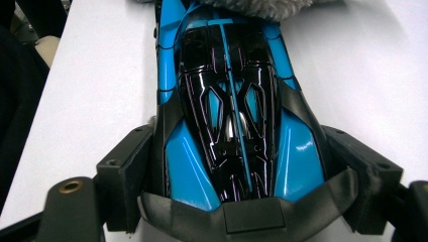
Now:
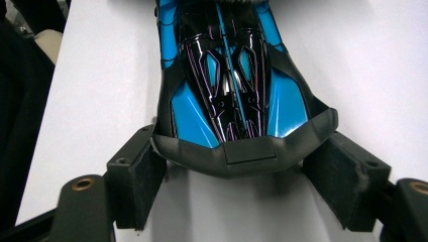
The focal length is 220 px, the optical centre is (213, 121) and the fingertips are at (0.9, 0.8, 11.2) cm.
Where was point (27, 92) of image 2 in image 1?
[21, 104]
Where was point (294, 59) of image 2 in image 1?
[308, 100]
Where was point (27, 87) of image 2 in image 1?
[22, 98]
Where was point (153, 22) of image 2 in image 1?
[152, 44]
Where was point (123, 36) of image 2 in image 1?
[120, 57]
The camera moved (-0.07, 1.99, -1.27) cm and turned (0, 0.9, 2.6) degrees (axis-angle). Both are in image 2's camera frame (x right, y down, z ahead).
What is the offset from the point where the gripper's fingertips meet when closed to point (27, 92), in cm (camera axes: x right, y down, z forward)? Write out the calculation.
Match in image 1: (21, 104)
Lens distortion: small
With the camera's turn undone = (21, 104) rotated by (0, -0.9, -2.6) degrees = (14, 113)
Shift in y = 113 - 92 = 21 px
Pixels from centre = 113 - 121 = -8 px
Depth = (focal length × move down - pixels from centre × move ahead) / shift = (220 × 1.99 - (-8) × (-1.27)) / 21 = (437.8 - 10.16) / 21 = 427.64 / 21 = 20.4 cm
Right of the camera ≈ -17.4 cm
Down from the camera ≈ -2.8 cm
From the fingertips = (right, down, depth) - fingertips = (-17.4, -2.8, 20.4) - (0.9, 0.8, 11.2) = (-18.3, -3.6, 9.2) cm
Would the fingertips close on that exact spot? no
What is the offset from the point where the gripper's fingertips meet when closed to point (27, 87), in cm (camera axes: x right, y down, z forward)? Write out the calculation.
Match in image 1: (22, 98)
Lens distortion: small
With the camera's turn undone = (22, 98) rotated by (0, -0.9, -2.6) degrees = (15, 107)
Shift in y = 107 - 87 = 20 px
Pixels from centre = 107 - 121 = -14 px
Depth = (focal length × move down - pixels from centre × move ahead) / shift = (220 × 1.99 - (-14) × (-1.27)) / 20 = (437.8 - 17.78) / 20 = 420.02 / 20 = 21.0 cm
Right of the camera ≈ -17.9 cm
Down from the camera ≈ -3.3 cm
From the fingertips = (right, down, depth) - fingertips = (-17.9, -3.3, 21.0) - (0.9, 0.8, 11.2) = (-18.8, -4.1, 9.8) cm
Would the fingertips close on that exact spot? no
